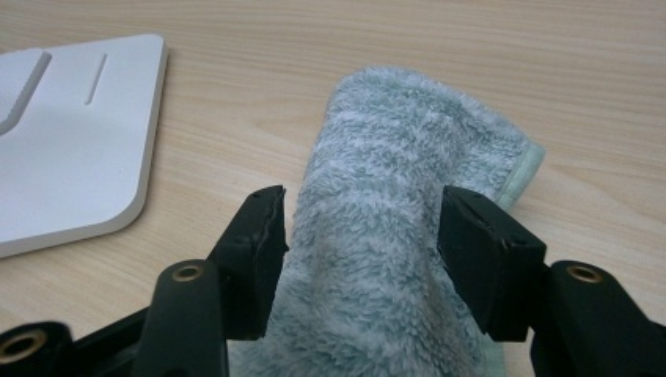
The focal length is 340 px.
Query: Determine the distance from the cloth near 377,195 to pixel 288,208. (in cm)
Result: That's roughly 6.2 cm.
Query: camera to pixel 523,336 distance pls
(in cm)
Result: Looks like 7.3 cm.
Query: how far between pixel 346,258 and pixel 563,189
(in cm)
Result: Somewhere around 11.6 cm.
Query: How far away does the cloth near 377,195 sit from the point where this was shot in cm?
Result: It's 11.1 cm away.
Query: Report the depth value at pixel 611,209. (in cm)
Result: Approximately 14.6 cm.
Query: Work out whether pixel 632,88 or pixel 647,214 is the more distant one.
Result: I'd go with pixel 632,88.
